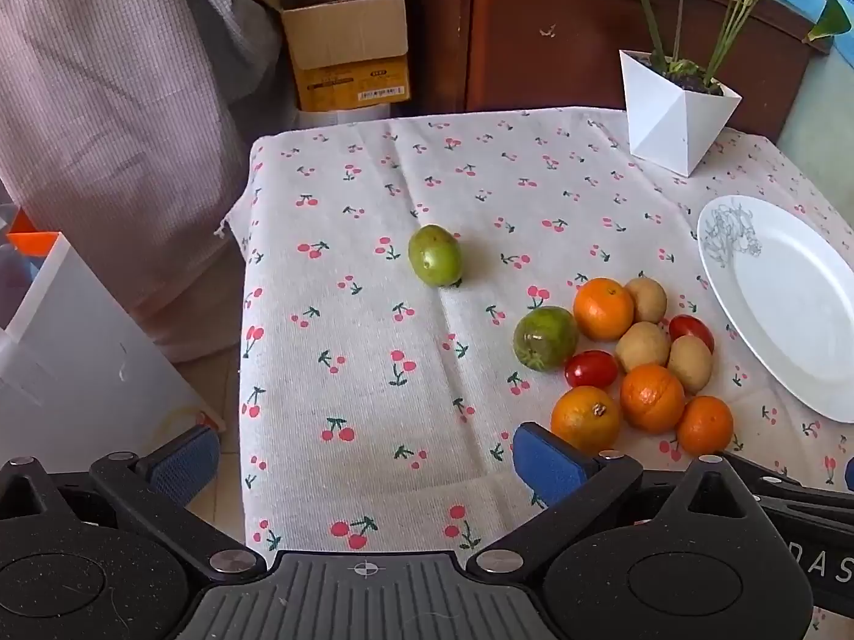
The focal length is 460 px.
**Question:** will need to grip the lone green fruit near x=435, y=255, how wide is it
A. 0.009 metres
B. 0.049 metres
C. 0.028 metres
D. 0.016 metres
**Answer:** C

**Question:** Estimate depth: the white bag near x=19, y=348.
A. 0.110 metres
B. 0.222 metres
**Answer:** B

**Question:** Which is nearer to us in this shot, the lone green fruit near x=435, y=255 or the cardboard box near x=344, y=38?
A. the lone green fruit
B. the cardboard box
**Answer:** A

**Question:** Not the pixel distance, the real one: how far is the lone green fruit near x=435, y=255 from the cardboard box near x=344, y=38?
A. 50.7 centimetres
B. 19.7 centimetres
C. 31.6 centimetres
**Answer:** C

